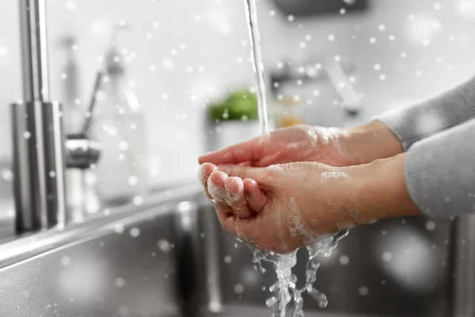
**Question:** Along the viewing direction, how far away is the white soap dispenser at (x=119, y=135)? In m, please. Tell me briefly.
**Answer:** 0.855 m or so.

**Question:** What's the depth of the surface at (x=84, y=34) in this frame? In m, please. Answer in a sentence.
**Answer:** It's 0.941 m away.

**Question:** Work out how far the surface at (x=304, y=271) is from the camera's viewpoint. In m, please. Answer in a sentence.
**Answer:** It's about 0.779 m away.

**Question:** What distance is the surface at (x=424, y=242) from the camera at? In m, please. Tell me briefly.
**Answer:** About 0.765 m.

**Question:** depth of the surface at (x=374, y=127)
In m, please. Tell me briefly.
**Answer:** Around 0.752 m.

